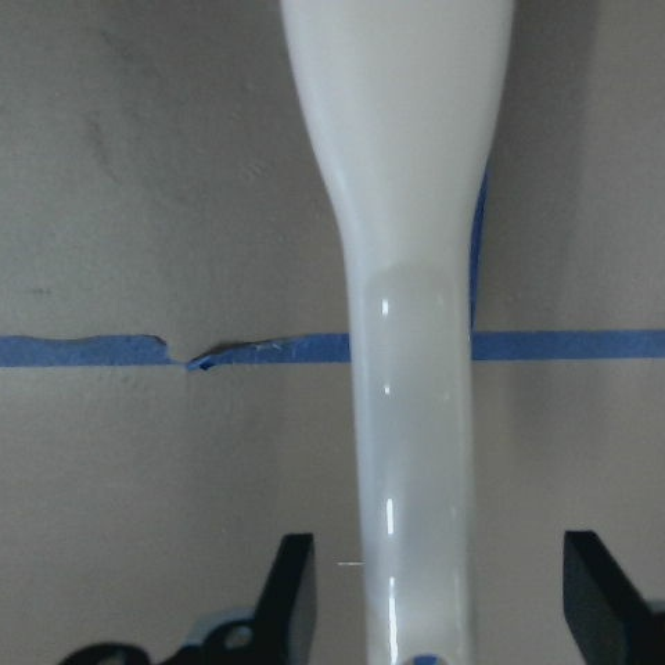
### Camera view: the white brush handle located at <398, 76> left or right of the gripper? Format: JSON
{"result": "left"}

